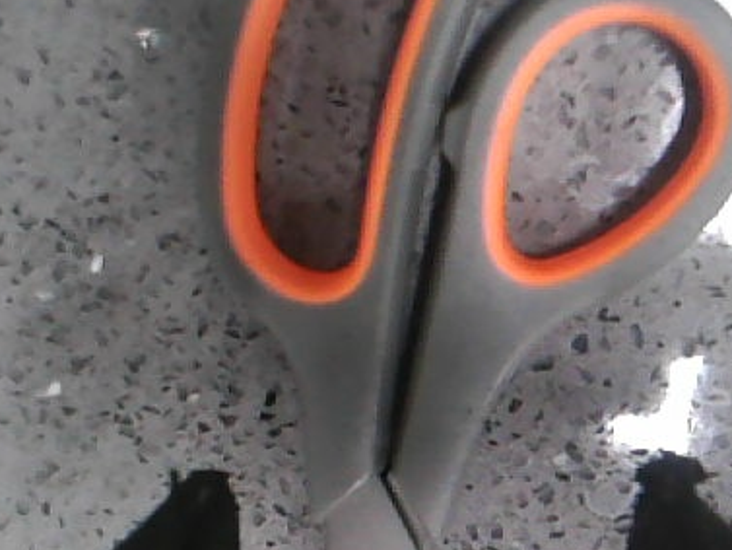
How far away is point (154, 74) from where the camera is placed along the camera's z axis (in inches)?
6.00

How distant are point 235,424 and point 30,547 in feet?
0.15

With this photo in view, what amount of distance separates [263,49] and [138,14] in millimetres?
23

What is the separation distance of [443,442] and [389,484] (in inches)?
0.47

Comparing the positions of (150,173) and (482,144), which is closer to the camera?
(482,144)

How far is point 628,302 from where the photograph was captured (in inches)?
5.89

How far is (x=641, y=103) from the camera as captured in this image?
0.14m

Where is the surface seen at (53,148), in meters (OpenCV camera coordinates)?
(-0.050, -0.020, 0.157)

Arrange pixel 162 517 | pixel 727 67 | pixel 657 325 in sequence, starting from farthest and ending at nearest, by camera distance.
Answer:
pixel 657 325 > pixel 727 67 > pixel 162 517

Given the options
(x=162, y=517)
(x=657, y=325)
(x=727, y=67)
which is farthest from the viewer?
(x=657, y=325)

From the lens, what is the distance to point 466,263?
0.14 m

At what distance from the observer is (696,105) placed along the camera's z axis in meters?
0.14

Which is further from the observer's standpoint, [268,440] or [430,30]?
[268,440]

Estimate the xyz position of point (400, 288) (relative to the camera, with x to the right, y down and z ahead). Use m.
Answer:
(0.005, 0.002, 0.144)

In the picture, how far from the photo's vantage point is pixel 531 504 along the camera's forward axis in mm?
160

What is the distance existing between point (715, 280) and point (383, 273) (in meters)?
0.05

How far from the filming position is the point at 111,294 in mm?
162

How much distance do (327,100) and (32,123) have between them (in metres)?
0.05

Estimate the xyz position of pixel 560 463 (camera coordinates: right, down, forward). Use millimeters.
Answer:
(32, 31, 158)

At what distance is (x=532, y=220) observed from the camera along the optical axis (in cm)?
14.9

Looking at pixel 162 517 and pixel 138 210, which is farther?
pixel 138 210

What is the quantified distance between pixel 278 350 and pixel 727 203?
0.245 feet

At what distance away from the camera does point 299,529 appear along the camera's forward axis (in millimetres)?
167
